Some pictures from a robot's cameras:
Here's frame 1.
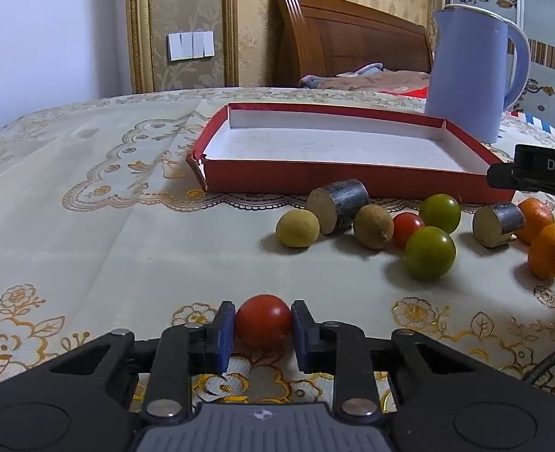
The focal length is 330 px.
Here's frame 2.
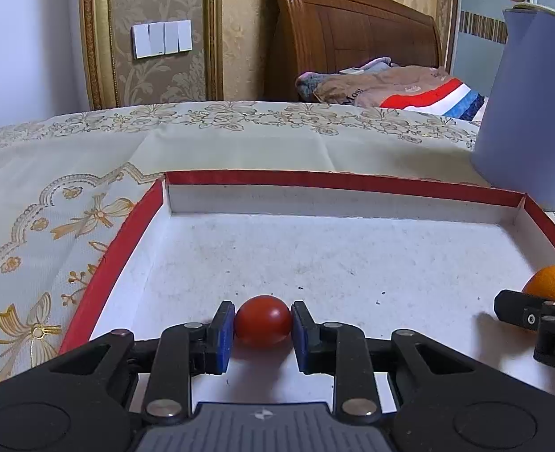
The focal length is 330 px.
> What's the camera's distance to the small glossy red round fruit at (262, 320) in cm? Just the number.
13.6
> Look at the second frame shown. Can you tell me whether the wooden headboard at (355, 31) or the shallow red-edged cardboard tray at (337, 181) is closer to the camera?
shallow red-edged cardboard tray
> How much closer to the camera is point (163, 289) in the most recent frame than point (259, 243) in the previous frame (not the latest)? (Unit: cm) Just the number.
4.2
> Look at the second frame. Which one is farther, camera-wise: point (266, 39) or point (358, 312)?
point (266, 39)
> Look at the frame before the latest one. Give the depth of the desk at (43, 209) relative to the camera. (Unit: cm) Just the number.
25.5
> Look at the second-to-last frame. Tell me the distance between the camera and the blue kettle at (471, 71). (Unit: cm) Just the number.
43.7
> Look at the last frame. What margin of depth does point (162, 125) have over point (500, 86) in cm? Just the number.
10.1
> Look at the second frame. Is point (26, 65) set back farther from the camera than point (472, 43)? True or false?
false
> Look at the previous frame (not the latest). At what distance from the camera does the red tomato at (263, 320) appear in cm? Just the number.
13.5
